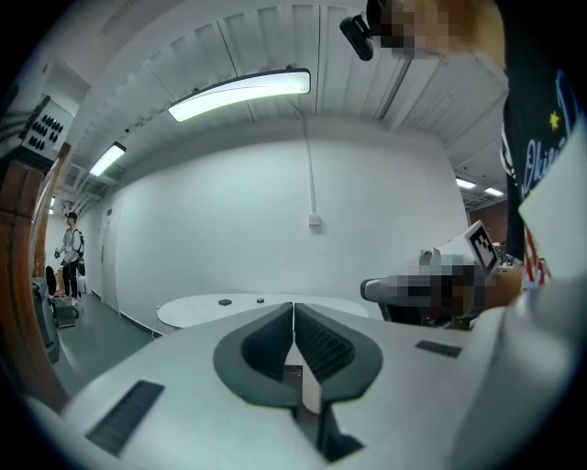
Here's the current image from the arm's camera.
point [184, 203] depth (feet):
4.1
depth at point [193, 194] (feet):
4.1
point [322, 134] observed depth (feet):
4.1
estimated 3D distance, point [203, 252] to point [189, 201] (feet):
1.9
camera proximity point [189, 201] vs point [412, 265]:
point [412, 265]
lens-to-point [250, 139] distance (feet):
4.2
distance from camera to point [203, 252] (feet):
3.8
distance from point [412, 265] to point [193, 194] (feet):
7.4
